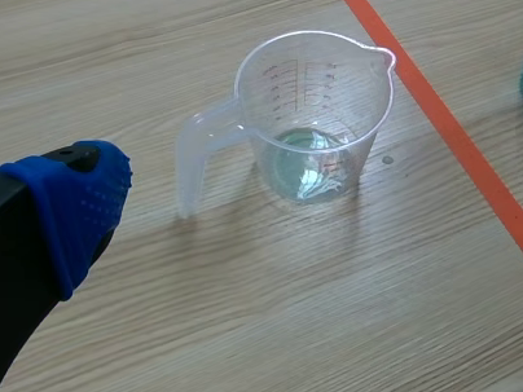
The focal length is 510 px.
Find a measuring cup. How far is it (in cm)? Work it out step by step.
Pixel: (311, 98)
Endpoints: (276, 38), (295, 201)
Span in the image = √((295 - 276)² + (201 - 38)²) = 164 px
Physical span ≈ 11.0 cm
Depth = focal length · physical span / span in the image = 510 · 11.0 / 164 = 34.2 cm
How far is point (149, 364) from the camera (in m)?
0.293
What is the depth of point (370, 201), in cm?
35.5
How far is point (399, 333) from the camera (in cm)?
30.6
